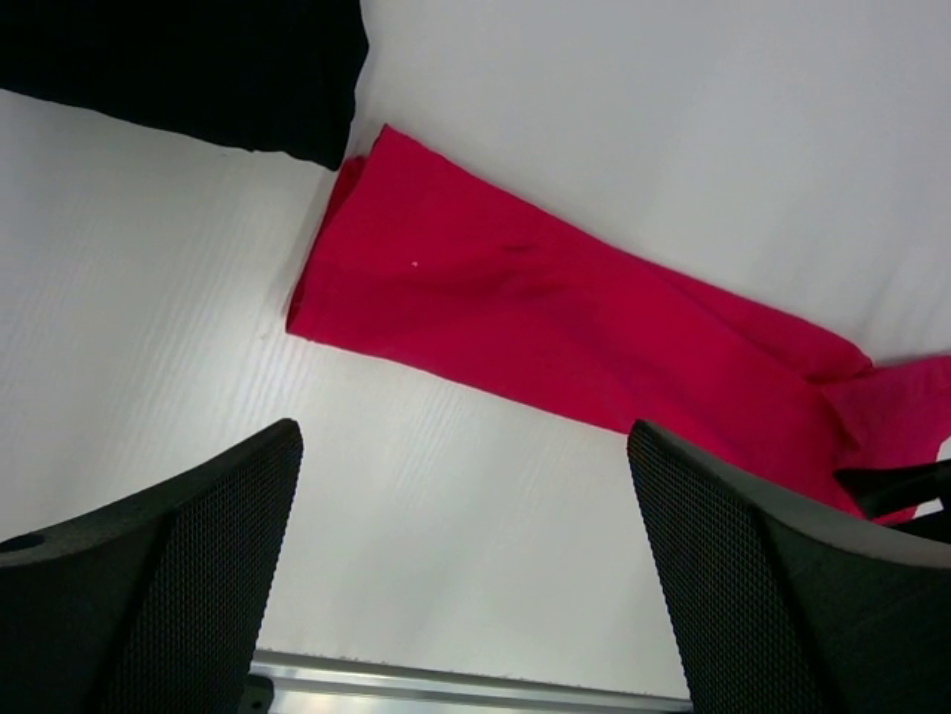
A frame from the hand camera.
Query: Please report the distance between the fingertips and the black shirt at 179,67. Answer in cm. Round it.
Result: 21
